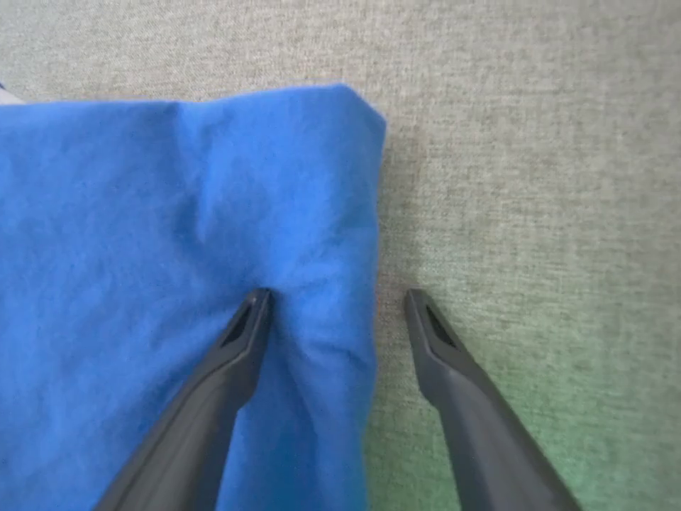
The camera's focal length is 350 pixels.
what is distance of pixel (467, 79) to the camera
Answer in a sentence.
I'd estimate 104 mm.
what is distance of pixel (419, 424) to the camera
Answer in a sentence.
I'd estimate 96 mm.
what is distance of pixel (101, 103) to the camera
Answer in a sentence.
I'd estimate 93 mm.
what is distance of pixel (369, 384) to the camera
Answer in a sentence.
I'd estimate 90 mm.
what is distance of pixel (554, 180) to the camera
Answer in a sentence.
I'd estimate 93 mm.
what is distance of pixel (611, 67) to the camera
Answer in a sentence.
I'd estimate 94 mm.
